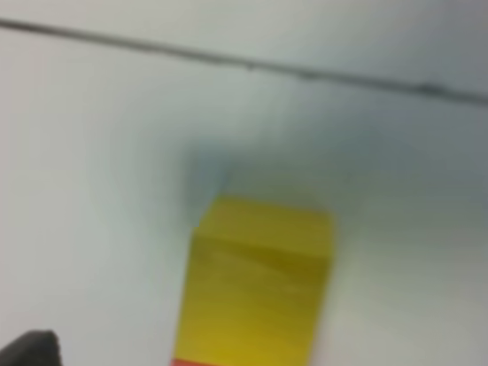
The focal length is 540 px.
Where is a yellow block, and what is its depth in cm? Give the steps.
Location: (260, 257)
Edges: (188, 275), (321, 299)
Apparent size = sqrt((321 - 188)**2 + (299 - 275)**2) = 135 px
Actual size ~ 3.8 cm
Distance = focal length * actual size / apparent size = 540 * 3.8 / 135 = 15.2 cm
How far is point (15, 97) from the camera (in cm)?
17.9
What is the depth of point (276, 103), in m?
0.170
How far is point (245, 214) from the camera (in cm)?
17.0
